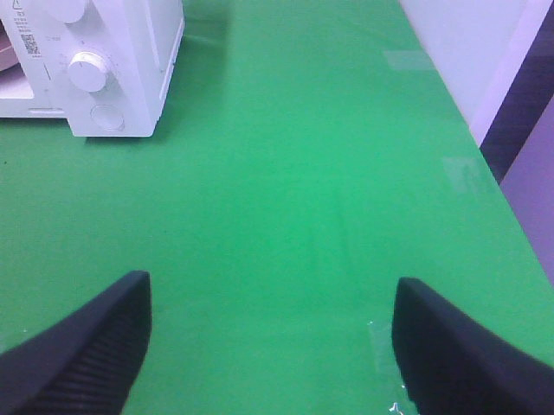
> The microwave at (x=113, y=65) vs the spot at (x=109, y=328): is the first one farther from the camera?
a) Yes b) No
a
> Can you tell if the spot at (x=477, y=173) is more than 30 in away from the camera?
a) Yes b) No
b
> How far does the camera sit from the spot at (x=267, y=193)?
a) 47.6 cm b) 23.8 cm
a
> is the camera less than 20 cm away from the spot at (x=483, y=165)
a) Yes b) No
b
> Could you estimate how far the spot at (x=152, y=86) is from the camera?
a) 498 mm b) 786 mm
a
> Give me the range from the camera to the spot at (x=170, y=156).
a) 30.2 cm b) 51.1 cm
b
